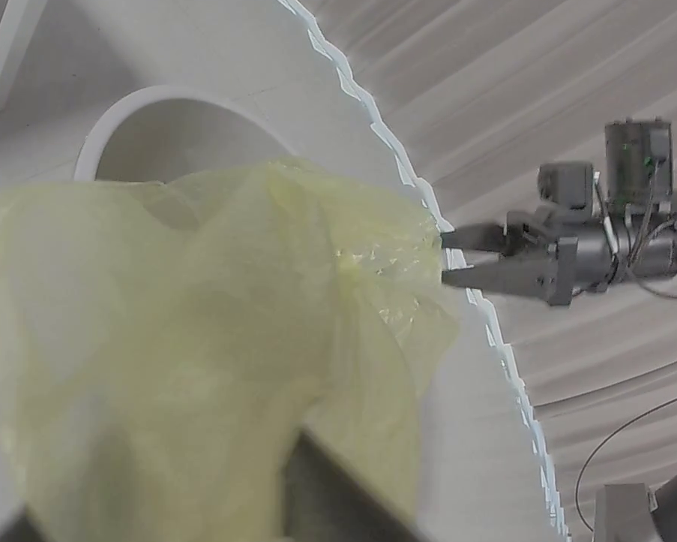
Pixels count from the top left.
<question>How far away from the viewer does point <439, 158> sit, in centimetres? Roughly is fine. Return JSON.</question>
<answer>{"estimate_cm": 137}</answer>
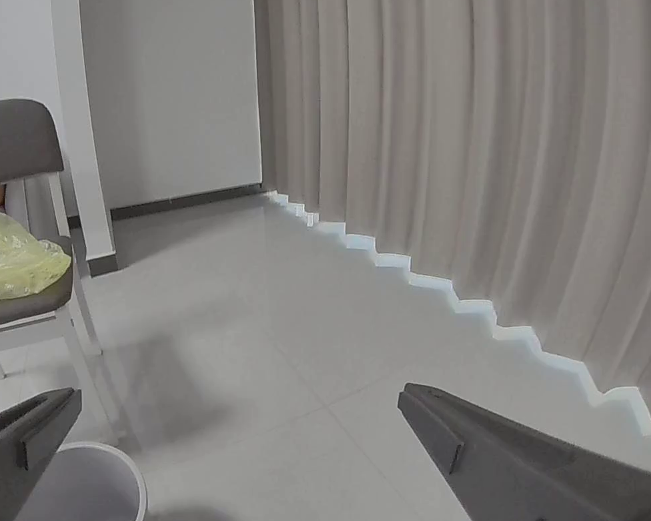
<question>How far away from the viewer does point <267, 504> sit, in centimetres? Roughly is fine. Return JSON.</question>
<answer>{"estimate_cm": 63}</answer>
